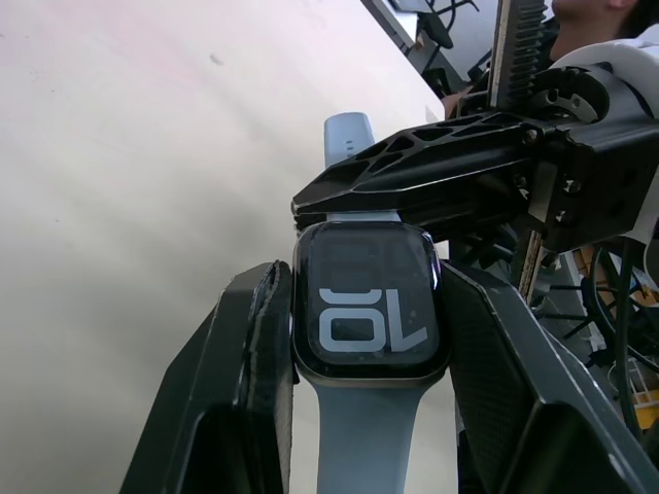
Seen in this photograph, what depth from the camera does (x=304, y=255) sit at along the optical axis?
9.7 centimetres

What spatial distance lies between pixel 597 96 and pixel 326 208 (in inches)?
3.73

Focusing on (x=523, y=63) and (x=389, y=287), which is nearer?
(x=389, y=287)

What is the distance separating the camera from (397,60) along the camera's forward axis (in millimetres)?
551

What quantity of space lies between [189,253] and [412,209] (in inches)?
4.66

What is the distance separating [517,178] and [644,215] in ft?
0.146

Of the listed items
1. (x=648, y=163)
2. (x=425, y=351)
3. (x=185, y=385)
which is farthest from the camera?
(x=648, y=163)

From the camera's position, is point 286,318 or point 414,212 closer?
point 286,318

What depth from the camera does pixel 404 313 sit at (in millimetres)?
87

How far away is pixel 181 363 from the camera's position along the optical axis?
62 mm

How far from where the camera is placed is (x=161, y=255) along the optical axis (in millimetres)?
180

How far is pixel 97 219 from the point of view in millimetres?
167

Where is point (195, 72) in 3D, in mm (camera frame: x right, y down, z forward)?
(-83, -108, 251)

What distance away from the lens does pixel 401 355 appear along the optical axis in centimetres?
8.2

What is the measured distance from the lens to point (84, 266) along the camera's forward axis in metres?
0.155

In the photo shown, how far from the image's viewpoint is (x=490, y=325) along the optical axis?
0.067 metres

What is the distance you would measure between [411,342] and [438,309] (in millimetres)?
11

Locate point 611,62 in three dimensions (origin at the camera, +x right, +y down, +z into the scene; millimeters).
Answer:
(92, -60, 131)

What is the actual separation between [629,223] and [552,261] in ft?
0.083

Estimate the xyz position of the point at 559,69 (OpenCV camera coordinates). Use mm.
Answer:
(78, -60, 136)

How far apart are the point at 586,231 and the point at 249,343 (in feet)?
0.354

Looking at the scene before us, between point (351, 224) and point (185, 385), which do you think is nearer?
point (185, 385)

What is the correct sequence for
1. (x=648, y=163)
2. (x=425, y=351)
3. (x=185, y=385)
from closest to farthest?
(x=185, y=385), (x=425, y=351), (x=648, y=163)
